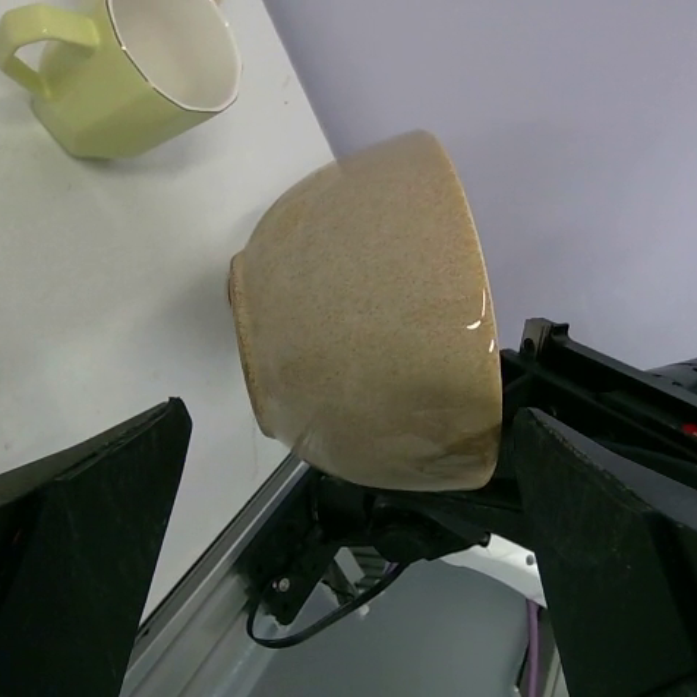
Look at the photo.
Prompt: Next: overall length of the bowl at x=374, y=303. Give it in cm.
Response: close to 9.9 centimeters

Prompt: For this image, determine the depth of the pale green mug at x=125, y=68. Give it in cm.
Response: Approximately 28.1 centimeters.

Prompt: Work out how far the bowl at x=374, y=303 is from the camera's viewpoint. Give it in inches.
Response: Roughly 5.5 inches from the viewpoint.

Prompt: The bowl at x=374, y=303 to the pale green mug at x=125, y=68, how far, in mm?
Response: The distance is about 227 millimeters.

